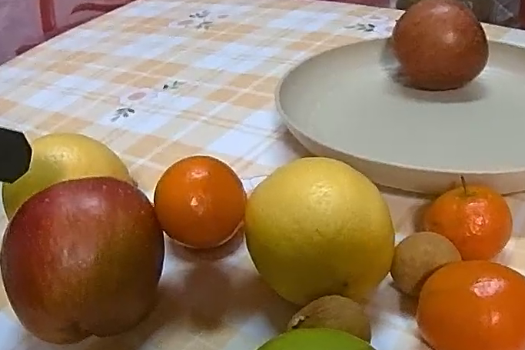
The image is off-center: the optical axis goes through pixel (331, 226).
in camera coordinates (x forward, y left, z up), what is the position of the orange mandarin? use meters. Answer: 0.182, -0.054, -0.024
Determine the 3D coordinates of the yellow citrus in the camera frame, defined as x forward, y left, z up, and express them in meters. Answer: 0.196, -0.002, 0.003
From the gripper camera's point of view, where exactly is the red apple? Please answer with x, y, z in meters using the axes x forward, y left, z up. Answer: 0.188, 0.080, -0.007
